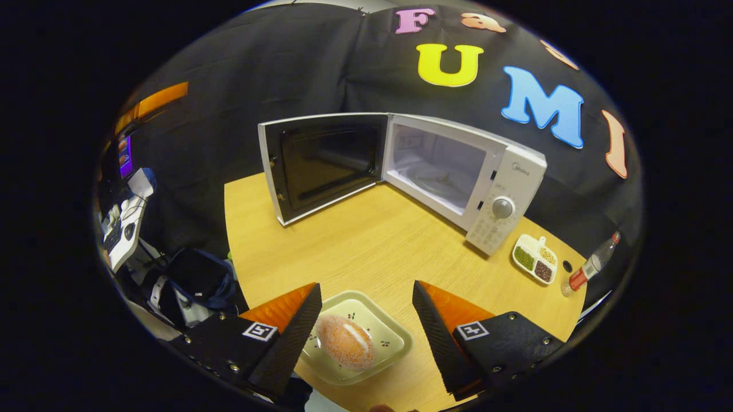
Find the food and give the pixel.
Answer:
(345, 342)

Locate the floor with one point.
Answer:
(151, 320)

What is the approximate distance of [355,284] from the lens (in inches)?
10.76

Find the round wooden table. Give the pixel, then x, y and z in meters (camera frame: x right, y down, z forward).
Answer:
(366, 240), at (-0.001, 0.070, 0.359)

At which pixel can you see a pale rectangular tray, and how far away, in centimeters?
(395, 343), 19.1 centimeters

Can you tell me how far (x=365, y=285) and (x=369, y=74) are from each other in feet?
3.512

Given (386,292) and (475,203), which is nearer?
(386,292)

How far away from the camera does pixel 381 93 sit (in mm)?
776

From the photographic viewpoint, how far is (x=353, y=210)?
0.439 meters

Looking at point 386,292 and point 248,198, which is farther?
point 248,198

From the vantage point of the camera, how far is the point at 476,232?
336mm

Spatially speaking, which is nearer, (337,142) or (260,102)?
(337,142)

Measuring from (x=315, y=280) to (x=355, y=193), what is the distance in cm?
29.4

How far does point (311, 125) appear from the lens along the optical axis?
0.291m

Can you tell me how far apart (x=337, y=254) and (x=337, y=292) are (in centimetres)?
8.4

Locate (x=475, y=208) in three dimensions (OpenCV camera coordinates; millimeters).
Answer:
(225, -4, 336)

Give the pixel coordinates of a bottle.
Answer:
[590,267]

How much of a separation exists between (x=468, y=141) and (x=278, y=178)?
0.368 m

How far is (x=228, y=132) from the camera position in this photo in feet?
2.648

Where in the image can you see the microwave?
[458, 171]

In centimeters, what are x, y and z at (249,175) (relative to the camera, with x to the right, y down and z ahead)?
(-78.7, -25.7, 102.3)

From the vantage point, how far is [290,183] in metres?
0.330

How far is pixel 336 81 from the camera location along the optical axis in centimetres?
82.4
